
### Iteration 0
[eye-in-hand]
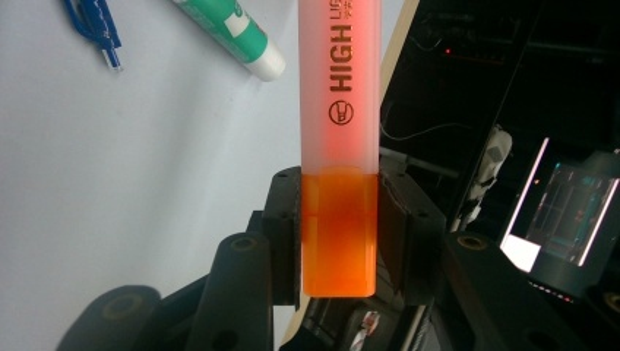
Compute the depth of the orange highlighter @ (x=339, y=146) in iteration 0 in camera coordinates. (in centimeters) 8.1 cm

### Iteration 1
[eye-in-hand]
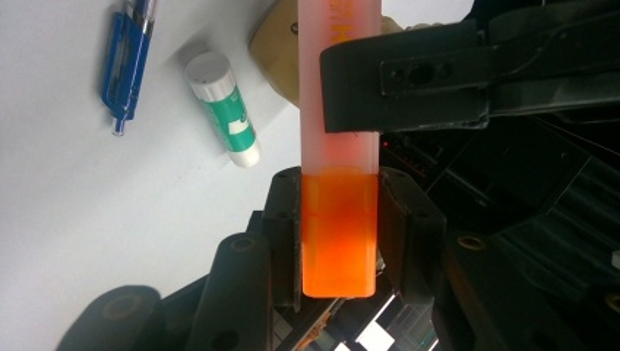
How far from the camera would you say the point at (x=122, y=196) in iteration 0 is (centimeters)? 18.5 cm

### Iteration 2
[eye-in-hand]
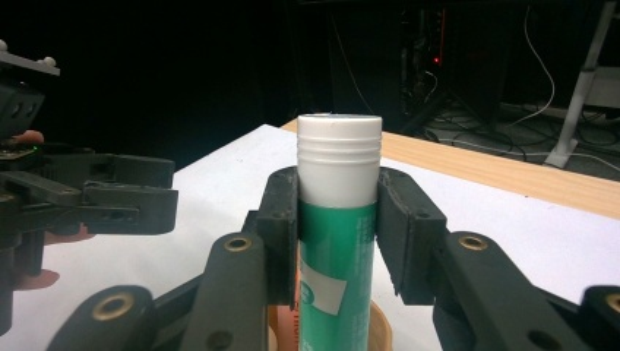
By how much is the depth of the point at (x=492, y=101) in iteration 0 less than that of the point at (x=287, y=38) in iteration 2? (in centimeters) 21.9 cm
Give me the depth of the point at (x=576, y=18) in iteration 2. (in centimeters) 122.8 cm
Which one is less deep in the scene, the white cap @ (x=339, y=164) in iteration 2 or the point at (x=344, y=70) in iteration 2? The white cap @ (x=339, y=164) in iteration 2
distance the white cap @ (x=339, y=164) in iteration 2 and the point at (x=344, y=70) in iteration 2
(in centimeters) 149.0 cm
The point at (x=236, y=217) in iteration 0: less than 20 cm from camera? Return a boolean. False
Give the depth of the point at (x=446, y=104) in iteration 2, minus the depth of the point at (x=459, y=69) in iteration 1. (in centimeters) 191.1 cm
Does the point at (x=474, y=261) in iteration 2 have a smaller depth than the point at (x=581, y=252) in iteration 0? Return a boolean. True
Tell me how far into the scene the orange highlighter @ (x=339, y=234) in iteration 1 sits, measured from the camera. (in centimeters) 8.7 cm
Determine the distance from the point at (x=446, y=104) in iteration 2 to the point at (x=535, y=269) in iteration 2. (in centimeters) 193.8 cm
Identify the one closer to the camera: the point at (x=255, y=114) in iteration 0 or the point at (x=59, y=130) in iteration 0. The point at (x=59, y=130) in iteration 0
